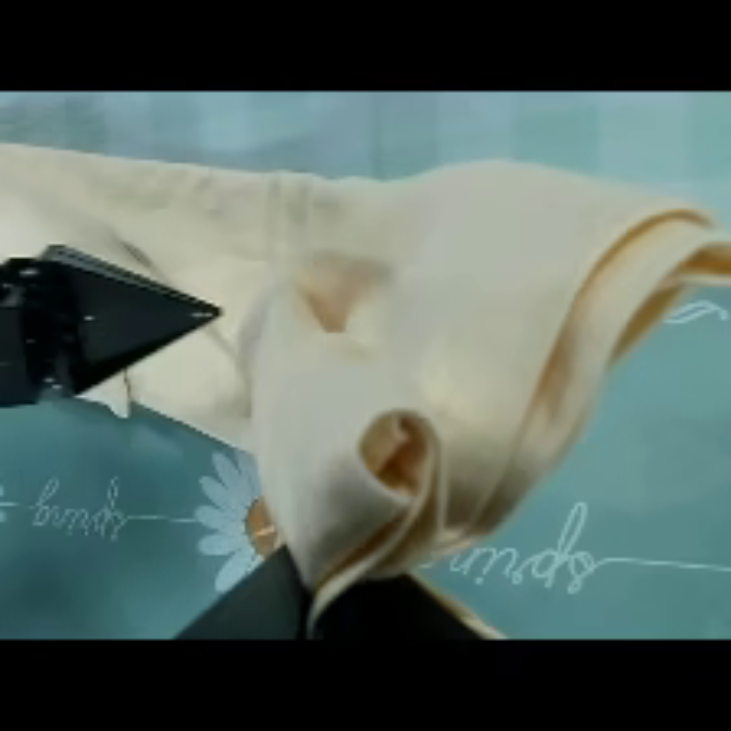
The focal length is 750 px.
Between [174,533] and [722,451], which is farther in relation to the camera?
[174,533]

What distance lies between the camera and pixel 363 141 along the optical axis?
408mm

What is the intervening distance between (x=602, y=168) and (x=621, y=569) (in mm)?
189

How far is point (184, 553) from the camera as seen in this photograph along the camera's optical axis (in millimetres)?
468

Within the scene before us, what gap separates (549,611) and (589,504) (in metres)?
0.06

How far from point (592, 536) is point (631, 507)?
2.4cm

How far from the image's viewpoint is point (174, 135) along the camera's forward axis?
1.557 ft

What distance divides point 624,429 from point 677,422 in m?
0.02

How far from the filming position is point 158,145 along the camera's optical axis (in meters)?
0.48

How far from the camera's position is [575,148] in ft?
1.16

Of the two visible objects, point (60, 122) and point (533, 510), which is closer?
point (533, 510)

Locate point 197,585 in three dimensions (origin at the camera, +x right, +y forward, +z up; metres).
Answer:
(-0.074, 0.463, -0.111)

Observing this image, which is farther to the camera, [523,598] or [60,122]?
[60,122]

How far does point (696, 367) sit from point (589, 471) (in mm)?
68

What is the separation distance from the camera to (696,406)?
33.4 cm

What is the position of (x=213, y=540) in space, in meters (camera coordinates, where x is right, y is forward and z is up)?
(-0.063, 0.455, -0.082)

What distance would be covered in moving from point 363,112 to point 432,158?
49 mm

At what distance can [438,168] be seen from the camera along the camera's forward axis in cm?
38.8

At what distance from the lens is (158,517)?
1.573 feet

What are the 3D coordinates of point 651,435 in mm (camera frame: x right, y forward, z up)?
(154, 345, -14)

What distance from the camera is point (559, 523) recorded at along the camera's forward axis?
0.37m
